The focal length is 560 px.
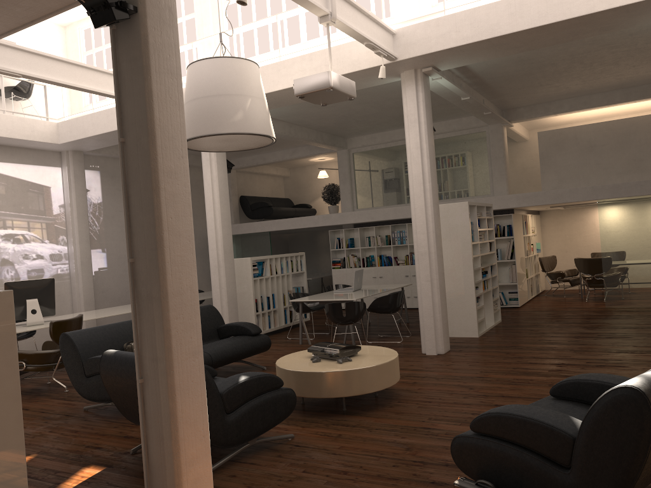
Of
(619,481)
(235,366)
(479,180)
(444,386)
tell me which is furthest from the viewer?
(479,180)

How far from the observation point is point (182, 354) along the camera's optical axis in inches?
174

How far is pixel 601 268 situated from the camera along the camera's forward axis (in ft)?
48.4

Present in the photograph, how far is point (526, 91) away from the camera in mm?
13367

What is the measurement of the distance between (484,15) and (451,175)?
7982 mm

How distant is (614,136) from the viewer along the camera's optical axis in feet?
47.6

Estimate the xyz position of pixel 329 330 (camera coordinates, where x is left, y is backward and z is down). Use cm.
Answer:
(-10, -1298, 198)

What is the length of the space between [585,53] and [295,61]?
18.2 feet

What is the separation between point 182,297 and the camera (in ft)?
14.6

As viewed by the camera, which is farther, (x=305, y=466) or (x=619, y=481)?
(x=305, y=466)

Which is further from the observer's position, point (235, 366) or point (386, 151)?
point (386, 151)

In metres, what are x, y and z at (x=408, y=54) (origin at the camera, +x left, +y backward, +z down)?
(-1.35, -9.14, -3.07)

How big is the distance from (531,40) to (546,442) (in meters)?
7.01

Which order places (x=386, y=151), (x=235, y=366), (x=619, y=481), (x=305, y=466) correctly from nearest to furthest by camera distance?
(x=619, y=481)
(x=305, y=466)
(x=235, y=366)
(x=386, y=151)

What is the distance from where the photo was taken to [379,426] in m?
6.30

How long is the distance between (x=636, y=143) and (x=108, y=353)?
13659mm

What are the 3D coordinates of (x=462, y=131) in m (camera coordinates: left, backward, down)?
(-3.89, -16.00, -3.18)

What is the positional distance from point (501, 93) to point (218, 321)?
853 cm

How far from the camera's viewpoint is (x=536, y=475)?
370cm

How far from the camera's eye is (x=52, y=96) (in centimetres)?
1459

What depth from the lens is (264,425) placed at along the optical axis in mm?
5689

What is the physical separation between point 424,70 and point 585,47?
127 inches

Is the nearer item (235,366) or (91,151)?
(235,366)
